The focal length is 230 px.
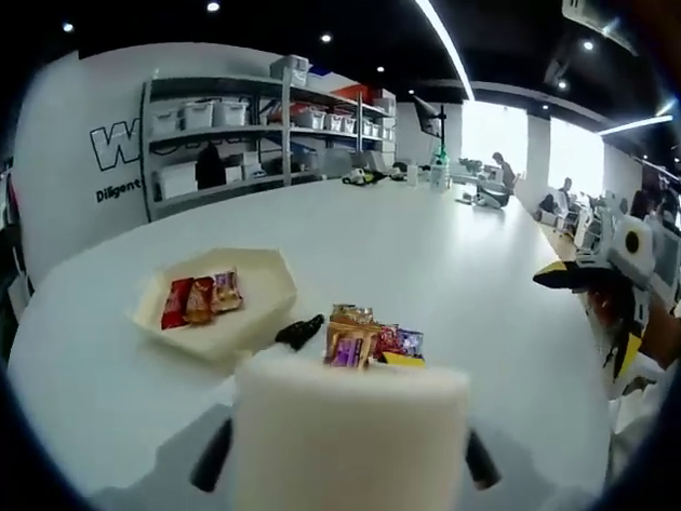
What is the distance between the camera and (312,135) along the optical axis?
312.9 cm

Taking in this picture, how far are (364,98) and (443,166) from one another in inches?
156.66

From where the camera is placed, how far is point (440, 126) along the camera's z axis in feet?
5.971

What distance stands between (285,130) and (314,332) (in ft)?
7.767

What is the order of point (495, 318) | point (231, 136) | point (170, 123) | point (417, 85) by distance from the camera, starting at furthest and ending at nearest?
point (417, 85)
point (231, 136)
point (170, 123)
point (495, 318)

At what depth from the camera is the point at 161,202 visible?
136.2 cm

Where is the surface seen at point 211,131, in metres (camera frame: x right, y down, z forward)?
(-1.081, -1.035, 1.471)

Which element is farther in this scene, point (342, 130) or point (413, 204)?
point (342, 130)

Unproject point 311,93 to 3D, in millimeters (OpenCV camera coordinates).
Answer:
(-368, -2043, 2331)

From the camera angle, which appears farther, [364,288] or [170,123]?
[170,123]

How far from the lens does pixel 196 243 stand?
429mm

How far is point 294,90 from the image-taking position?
213.7 cm

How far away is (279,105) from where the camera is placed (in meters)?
2.463

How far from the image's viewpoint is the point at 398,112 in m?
4.771

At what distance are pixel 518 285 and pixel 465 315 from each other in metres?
0.143

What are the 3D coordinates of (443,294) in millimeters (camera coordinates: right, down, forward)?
(132, 50, 269)

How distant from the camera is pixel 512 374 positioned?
14.4 cm

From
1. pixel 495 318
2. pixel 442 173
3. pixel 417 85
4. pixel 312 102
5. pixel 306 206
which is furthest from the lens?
pixel 417 85

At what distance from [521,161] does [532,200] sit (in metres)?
0.919

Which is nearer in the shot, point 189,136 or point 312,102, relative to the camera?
point 189,136

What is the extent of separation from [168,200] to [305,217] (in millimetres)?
1578

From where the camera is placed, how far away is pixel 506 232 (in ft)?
1.657

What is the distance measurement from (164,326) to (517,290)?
1.529 feet
